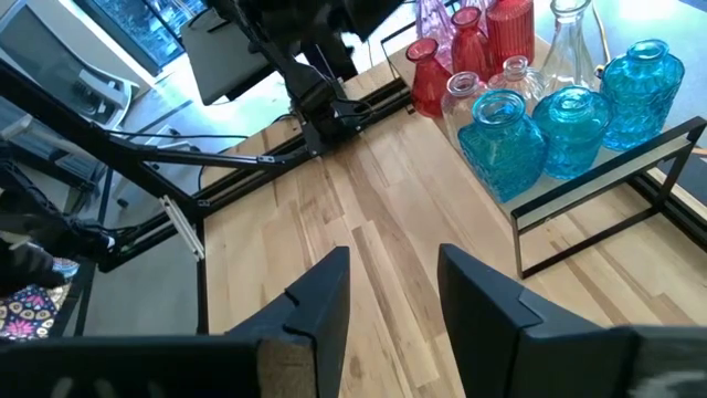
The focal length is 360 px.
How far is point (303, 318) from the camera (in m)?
0.06
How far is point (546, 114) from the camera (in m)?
0.35
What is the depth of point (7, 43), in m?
1.72
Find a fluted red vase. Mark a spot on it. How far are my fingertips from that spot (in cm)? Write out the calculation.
Where the fingertips would meet: pixel (395, 260), depth ≈ 10.9 cm
Fluted red vase: pixel (504, 25), depth ≈ 45.4 cm
Ahead = object depth - fingertip depth = 45.4 - 10.9 = 34.5 cm
Right of the fingertips ≈ 17.3 cm
Down from the fingertips ≈ -23.9 cm
Straight-line distance = √(ahead² + right² + down²) = √(34.5² + 17.3² + (-23.9)²) = 45.4 cm
